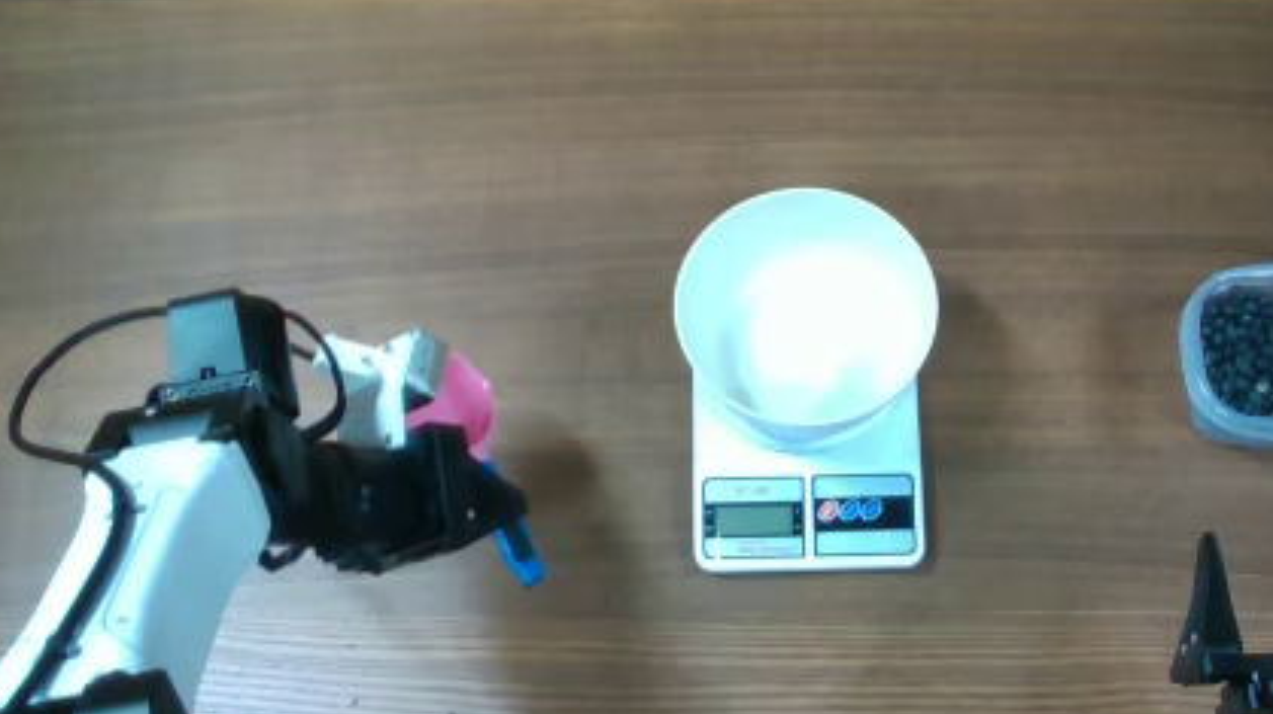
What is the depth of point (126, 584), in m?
0.51
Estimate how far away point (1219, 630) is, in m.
0.69
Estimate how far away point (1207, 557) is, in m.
0.73
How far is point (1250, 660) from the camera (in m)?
0.68
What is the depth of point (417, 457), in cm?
76.7
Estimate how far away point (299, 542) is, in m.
0.72
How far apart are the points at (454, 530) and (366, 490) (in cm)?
5.1
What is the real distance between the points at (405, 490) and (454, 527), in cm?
3.6
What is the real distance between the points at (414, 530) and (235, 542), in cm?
17.9
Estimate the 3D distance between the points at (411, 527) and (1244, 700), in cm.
44.9
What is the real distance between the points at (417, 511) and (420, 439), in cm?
4.0
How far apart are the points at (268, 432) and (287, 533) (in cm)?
9.3
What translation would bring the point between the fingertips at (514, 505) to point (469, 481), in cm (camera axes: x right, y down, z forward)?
-2.1, -1.4, -3.3
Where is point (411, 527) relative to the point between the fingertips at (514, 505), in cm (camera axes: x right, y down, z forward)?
-4.0, 1.3, -9.3
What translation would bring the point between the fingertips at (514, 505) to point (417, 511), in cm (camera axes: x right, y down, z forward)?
-3.6, 0.5, -9.6
